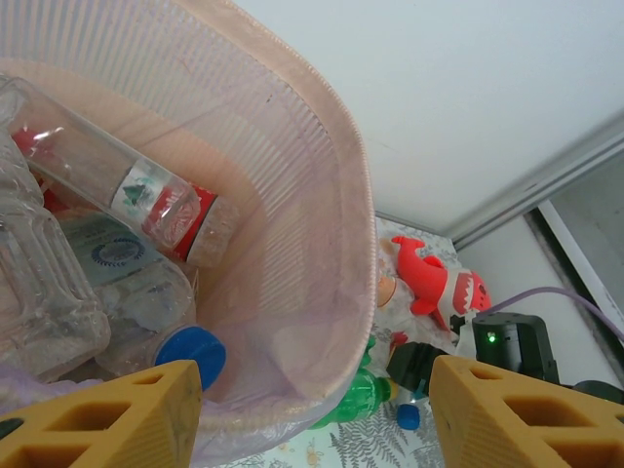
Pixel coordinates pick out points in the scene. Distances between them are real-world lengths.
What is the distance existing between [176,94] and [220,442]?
0.823 ft

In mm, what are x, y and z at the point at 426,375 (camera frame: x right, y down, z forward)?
(150, 179, 484)

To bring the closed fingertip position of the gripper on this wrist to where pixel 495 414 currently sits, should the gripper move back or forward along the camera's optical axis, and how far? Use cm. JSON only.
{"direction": "back", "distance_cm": 3.0}

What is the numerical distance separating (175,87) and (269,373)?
217 mm

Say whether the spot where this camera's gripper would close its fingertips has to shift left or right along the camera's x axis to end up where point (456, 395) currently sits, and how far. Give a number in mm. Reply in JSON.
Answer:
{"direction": "right", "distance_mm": 29}

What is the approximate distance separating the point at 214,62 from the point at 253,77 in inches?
1.11

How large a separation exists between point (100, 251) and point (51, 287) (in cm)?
5.1

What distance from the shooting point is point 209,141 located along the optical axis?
12.11 inches

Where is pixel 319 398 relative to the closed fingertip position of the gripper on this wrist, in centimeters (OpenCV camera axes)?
(0.2, 2.2, 3.9)

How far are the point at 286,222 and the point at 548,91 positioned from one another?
0.627 meters

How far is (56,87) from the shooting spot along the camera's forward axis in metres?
0.266

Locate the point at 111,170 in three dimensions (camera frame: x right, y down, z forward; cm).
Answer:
(-13.8, -4.5, 26.9)

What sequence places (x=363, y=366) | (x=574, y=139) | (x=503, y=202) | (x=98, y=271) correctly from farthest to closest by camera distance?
(x=503, y=202) → (x=574, y=139) → (x=363, y=366) → (x=98, y=271)

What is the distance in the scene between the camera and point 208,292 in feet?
1.103

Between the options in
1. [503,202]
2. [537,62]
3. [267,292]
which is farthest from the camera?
[503,202]

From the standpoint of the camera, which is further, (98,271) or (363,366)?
(363,366)

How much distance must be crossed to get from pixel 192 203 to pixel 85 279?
4.62 inches

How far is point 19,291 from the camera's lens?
0.153m

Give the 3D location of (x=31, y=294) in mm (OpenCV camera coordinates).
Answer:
(-114, 25, 157)

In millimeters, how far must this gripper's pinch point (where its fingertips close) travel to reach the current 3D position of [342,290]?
98

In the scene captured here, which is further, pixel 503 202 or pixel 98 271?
pixel 503 202

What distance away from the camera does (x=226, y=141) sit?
306mm

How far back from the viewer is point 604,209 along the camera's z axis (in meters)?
0.794

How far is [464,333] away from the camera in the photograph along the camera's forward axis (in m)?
0.471

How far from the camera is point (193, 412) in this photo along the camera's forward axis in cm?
9.0

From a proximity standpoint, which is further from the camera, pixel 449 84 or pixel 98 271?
pixel 449 84

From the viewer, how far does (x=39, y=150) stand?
0.266 metres
